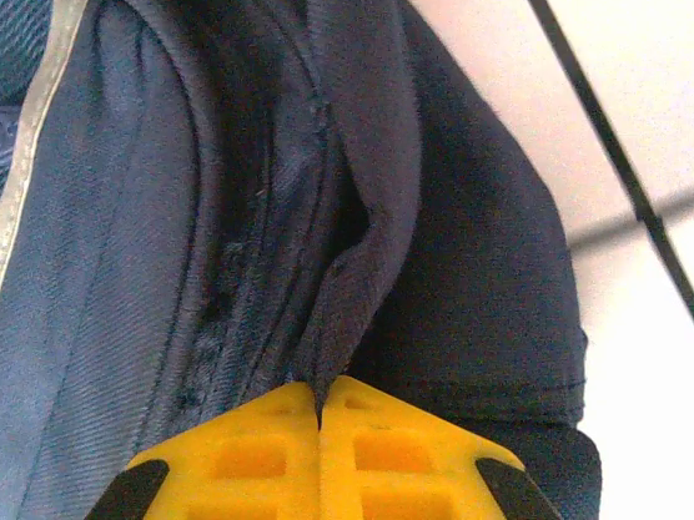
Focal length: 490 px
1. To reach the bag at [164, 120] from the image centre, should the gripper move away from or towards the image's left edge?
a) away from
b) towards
b) towards
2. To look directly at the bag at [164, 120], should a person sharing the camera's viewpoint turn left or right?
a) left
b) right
a) left
